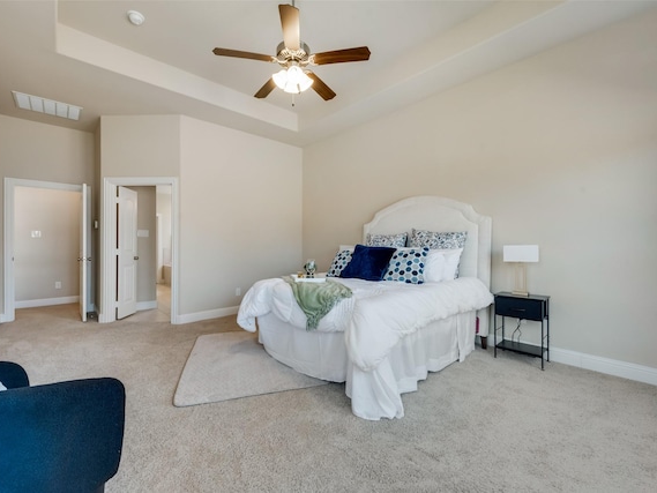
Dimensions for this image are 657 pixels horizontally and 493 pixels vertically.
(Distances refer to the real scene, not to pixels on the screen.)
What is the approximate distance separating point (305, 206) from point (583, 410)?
4.55m

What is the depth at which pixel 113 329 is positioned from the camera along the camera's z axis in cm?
393

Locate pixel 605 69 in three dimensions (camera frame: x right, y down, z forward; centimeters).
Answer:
(235, -151, 279)

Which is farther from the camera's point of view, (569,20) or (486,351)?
(486,351)

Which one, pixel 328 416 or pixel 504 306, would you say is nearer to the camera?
pixel 328 416

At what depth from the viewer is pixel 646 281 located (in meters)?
2.63

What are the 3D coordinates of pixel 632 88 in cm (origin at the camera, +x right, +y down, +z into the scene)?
(247, -129, 269)

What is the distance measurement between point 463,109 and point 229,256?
12.3ft

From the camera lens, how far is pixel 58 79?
3272 mm

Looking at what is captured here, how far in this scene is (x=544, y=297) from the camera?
300 cm

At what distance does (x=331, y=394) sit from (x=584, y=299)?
2.40 m

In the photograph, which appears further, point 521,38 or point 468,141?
point 468,141

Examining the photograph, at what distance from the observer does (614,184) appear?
9.05ft

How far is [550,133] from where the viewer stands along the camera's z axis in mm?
3082

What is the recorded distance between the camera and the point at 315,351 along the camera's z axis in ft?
8.56

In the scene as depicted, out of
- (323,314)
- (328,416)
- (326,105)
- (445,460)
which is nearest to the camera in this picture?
(445,460)

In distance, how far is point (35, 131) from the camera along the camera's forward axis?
177 inches

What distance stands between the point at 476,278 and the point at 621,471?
6.19 feet

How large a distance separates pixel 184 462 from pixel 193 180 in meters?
3.70

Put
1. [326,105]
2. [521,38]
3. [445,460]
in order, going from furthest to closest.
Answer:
[326,105], [521,38], [445,460]

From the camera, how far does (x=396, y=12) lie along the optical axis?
2.88 meters

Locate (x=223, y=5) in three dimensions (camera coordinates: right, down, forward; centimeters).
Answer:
(-92, -210, 270)

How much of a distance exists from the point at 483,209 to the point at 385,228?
3.96 ft
